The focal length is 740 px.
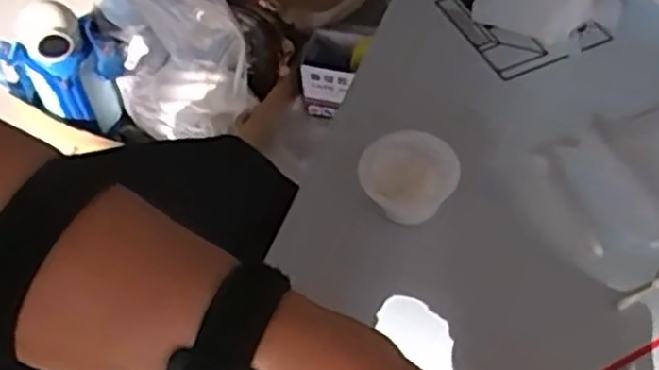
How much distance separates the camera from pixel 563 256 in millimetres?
390

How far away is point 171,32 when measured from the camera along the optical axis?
2.947 feet

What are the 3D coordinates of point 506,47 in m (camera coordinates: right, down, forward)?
(0.122, -0.094, 0.497)

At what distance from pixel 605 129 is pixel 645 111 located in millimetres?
32

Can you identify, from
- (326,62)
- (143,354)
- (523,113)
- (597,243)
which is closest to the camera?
(143,354)

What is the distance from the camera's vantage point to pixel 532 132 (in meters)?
0.444

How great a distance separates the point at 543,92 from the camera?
18.49 inches

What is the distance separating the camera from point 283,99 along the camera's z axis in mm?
1056

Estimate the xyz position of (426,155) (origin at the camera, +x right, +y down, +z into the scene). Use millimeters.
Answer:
(55, -17, 406)

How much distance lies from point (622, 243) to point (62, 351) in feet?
0.915

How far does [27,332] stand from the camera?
0.923 ft

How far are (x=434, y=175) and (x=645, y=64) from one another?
0.609ft

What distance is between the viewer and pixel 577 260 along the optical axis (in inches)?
15.26

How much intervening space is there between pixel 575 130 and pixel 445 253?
0.383 ft

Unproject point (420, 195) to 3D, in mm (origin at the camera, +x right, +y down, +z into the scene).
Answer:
(50, 6, 395)

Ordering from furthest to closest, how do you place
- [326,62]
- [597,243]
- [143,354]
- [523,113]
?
[326,62] → [523,113] → [597,243] → [143,354]

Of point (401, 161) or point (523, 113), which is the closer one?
point (401, 161)

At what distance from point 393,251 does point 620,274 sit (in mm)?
123

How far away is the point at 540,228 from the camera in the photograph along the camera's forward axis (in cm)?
40.0

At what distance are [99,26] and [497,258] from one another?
2.463 ft

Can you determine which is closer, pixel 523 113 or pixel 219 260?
pixel 219 260

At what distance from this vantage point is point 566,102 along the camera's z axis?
46.0 cm
